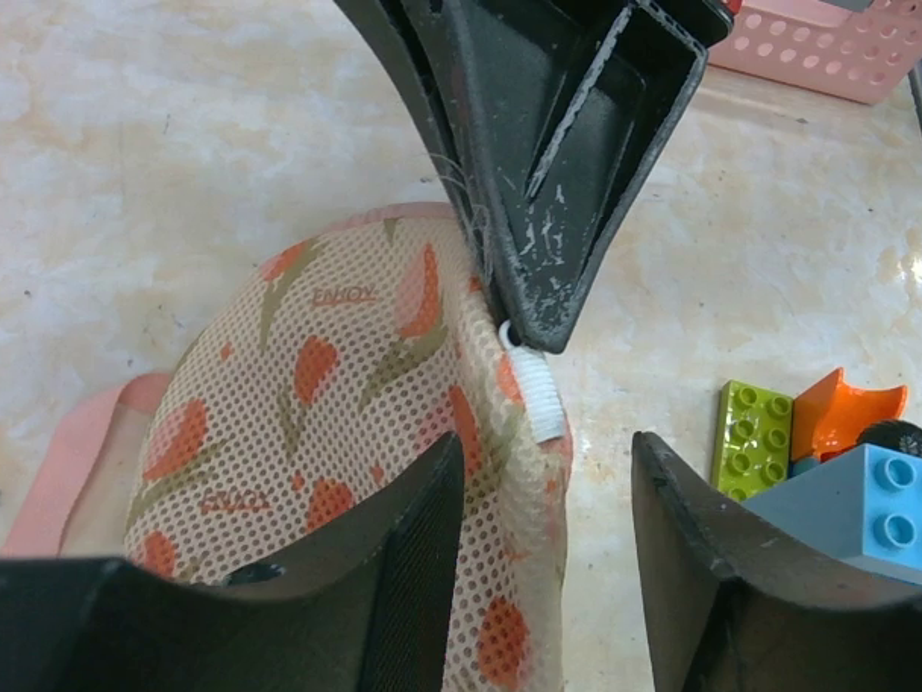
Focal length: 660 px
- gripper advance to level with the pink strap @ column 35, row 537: 0.023 m
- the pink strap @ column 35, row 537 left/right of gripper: Left
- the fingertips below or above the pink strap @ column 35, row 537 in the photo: Above
